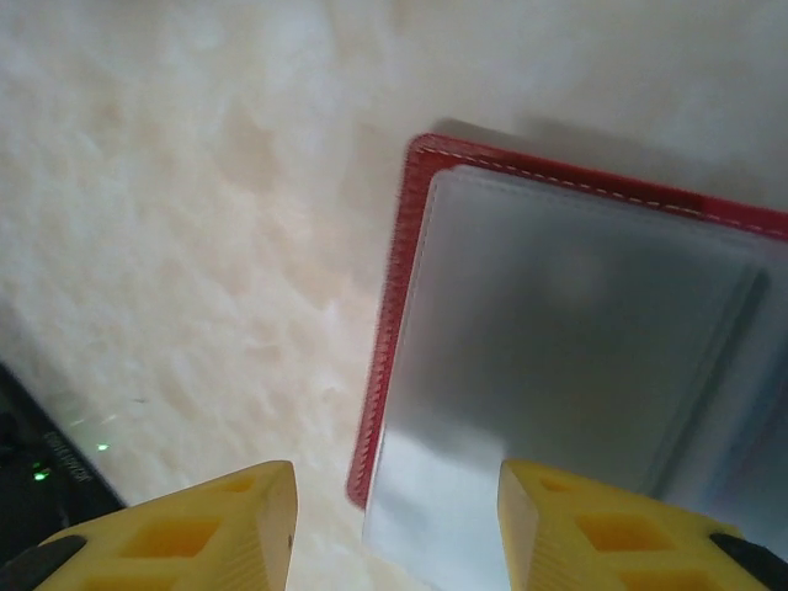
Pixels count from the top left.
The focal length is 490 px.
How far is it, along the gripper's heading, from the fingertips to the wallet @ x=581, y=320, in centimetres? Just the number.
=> 0.9
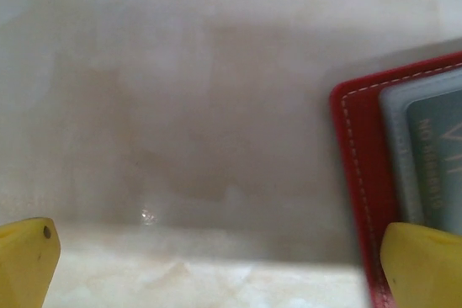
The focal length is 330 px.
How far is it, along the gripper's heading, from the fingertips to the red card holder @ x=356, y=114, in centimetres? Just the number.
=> 1.6
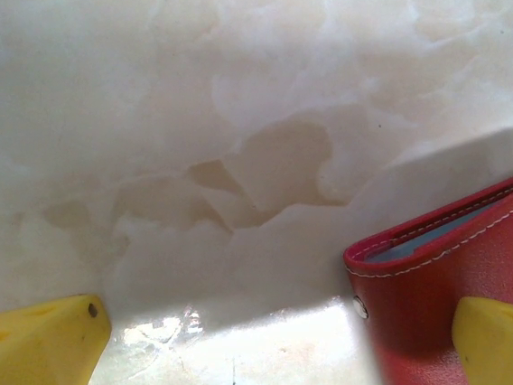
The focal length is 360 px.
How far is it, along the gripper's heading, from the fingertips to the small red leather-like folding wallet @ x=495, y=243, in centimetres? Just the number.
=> 0.8
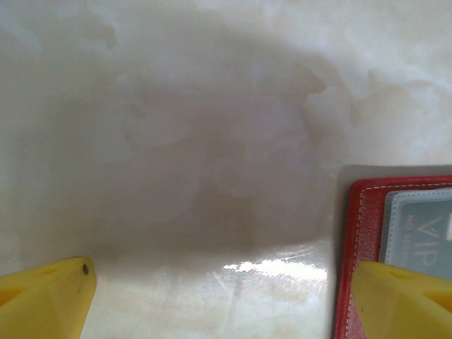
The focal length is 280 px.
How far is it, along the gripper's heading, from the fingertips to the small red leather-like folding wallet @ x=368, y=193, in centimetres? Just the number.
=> 2.0
